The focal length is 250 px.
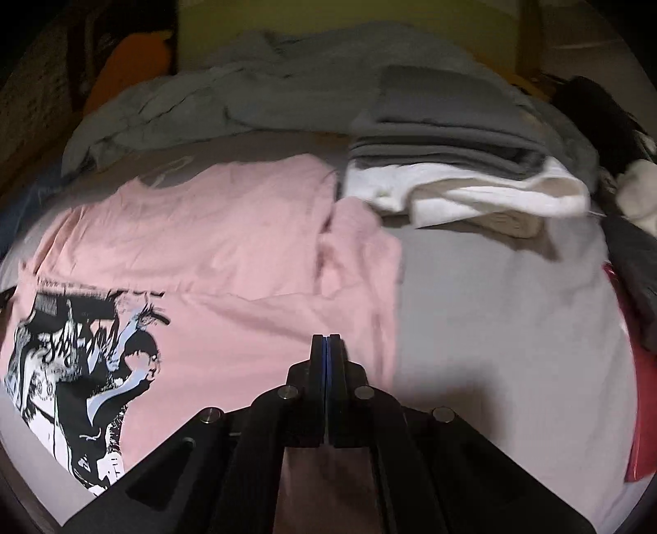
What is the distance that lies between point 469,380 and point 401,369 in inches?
1.52

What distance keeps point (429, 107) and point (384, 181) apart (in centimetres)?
7.6

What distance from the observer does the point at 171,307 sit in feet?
0.442

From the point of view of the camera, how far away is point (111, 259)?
173 millimetres

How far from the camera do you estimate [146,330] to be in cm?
12.1

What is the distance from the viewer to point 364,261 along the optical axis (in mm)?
149

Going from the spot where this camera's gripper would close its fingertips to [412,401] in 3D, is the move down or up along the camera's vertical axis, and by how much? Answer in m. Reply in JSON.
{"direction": "down", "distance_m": 0.022}

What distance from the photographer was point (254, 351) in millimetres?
116

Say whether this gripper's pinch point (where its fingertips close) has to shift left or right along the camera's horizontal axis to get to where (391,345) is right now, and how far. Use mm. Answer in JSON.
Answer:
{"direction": "right", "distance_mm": 30}

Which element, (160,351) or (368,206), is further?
(368,206)

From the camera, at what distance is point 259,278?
150 mm

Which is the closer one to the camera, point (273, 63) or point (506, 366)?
point (506, 366)

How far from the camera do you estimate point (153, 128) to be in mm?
433

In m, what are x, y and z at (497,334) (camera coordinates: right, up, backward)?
(0.099, -0.033, -0.122)

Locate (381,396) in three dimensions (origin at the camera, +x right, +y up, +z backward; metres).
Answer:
(0.018, -0.039, -0.076)

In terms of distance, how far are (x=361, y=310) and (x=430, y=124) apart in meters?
0.147

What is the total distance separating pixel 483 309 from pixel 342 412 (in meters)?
0.112

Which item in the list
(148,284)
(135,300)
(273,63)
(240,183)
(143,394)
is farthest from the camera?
(273,63)

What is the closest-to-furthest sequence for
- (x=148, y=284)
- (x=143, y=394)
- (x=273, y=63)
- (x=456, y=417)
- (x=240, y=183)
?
(x=456, y=417)
(x=143, y=394)
(x=148, y=284)
(x=240, y=183)
(x=273, y=63)

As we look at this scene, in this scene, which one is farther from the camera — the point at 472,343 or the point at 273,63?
the point at 273,63

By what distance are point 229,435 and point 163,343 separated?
0.085 metres

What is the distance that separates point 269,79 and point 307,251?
0.436 metres

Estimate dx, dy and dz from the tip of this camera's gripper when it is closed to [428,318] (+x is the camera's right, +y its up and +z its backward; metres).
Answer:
(0.055, 0.014, -0.004)

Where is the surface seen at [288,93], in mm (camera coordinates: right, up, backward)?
(-70, 323, -353)

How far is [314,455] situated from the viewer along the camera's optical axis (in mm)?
84

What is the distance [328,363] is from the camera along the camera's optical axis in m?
0.097

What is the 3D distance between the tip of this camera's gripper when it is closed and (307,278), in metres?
0.042
